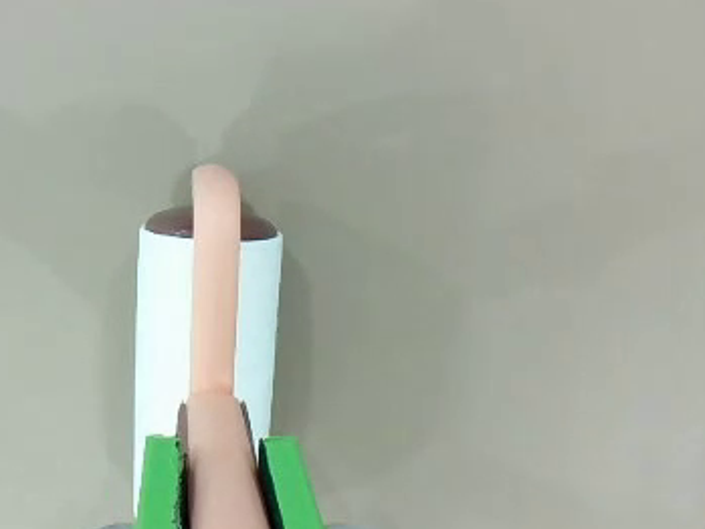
For this photo, is the spot at (312,338) or the spot at (142,400) closer to the camera? Use a full sentence.
Between the spot at (312,338) and the spot at (142,400), the one closer to the camera is the spot at (142,400).
The spot at (378,237) is how far from the camera (millimetres)? Use a full sentence.
The z-distance from the camera to the spot at (378,237) is 249 mm.
Camera-to-spot at (53,380) range (millimetres)? Use a full sentence.
The spot at (53,380) lies at roughly 250 mm from the camera.
Could you estimate how far the spot at (27,457) is from the camera (millimetres)? Use a full sentence.
From where the picture was taken, the spot at (27,457) is about 255 mm away.
Measure the straight-line distance from the spot at (142,400) to the spot at (429,265). (in millimetres) Use a full sentence.
The actual distance between the spot at (142,400) and the spot at (429,265) is close to 109 mm.
How far away from the viewer does the spot at (497,31) sit (millimetres)? Use a full sentence.
From the lens, the spot at (497,31) is about 240 mm away.
Tell me the distance from the viewpoint to the spot at (429,265). (in millimetres) Use a full sentence.
The distance between the camera and the spot at (429,265) comes out to 252 mm.
how far is the spot at (312,338) from the spot at (378,237) in real life
(in millimetres) Use a full sentence.
Going straight from the spot at (378,237) to the spot at (312,338) covers 42 mm.
